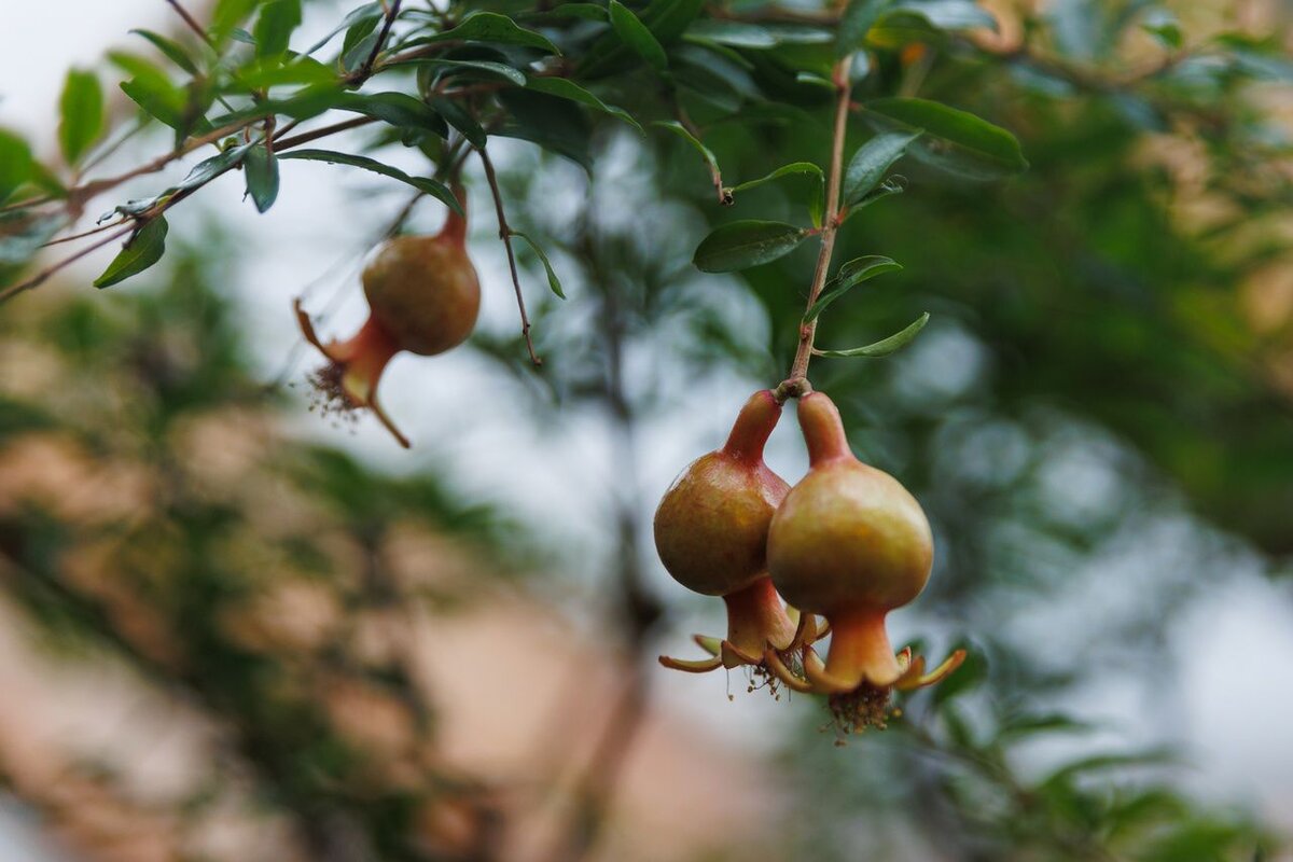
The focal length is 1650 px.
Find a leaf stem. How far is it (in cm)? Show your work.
Position in the image: (828, 235)
Endpoints: (796, 395), (851, 54)
Span in the image = √((851 - 796)² + (395 - 54)²) = 345 px
True span ≈ 7.4 cm
Distance = focal length × true span / span in the image = 1650 × 7.4 / 345 = 35.4 cm
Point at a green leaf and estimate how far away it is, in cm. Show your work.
Position in the image: (383, 170)
Endpoints: (278, 154), (461, 206)
Span in the image = √((461 - 278)² + (206 - 154)²) = 190 px
True span ≈ 4.0 cm
Distance = focal length × true span / span in the image = 1650 × 4.0 / 190 = 34.7 cm
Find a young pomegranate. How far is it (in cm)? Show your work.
Position in the image: (849, 570)
Endpoints: (823, 394), (873, 725)
Span in the image = √((873 - 823)² + (725 - 394)²) = 335 px
True span ≈ 6.6 cm
Distance = focal length × true span / span in the image = 1650 × 6.6 / 335 = 32.5 cm
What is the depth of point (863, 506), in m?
0.324
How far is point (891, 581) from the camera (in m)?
0.325
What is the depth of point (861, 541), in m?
0.321
